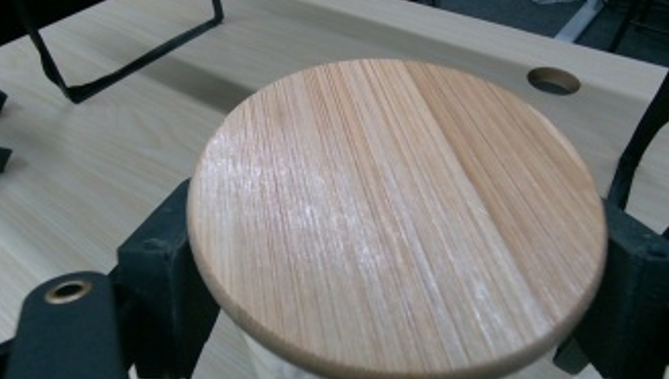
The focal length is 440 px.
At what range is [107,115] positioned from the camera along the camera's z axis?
40.9 cm

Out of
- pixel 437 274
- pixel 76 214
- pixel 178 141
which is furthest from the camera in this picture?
pixel 178 141

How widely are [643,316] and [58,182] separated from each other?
39.2 centimetres

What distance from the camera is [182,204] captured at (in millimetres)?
82

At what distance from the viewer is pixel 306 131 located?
0.08 meters

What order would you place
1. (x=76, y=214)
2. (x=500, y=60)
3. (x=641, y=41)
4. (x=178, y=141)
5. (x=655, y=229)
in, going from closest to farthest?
(x=655, y=229) → (x=76, y=214) → (x=178, y=141) → (x=500, y=60) → (x=641, y=41)

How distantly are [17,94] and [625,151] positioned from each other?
0.56 meters

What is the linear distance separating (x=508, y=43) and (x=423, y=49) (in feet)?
0.32

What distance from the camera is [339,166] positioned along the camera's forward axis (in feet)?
0.24

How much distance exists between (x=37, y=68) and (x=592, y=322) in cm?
55.7

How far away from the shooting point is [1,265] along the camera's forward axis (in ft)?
0.99

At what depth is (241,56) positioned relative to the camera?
47.3 centimetres

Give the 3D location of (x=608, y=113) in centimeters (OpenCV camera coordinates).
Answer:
(24.7, -6.9, 39.3)

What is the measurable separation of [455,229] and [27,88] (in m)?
0.51

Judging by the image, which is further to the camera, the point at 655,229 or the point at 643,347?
the point at 655,229

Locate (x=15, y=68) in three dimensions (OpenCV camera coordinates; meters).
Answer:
(-0.344, -0.131, 0.471)

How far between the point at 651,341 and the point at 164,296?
7.6 cm

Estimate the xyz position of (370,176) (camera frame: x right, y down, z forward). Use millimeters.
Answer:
(6, -2, 73)

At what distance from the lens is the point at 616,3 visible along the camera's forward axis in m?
1.78

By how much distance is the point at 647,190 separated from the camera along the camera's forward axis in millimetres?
329

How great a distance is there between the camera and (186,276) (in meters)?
0.07

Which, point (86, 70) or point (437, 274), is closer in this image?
point (437, 274)
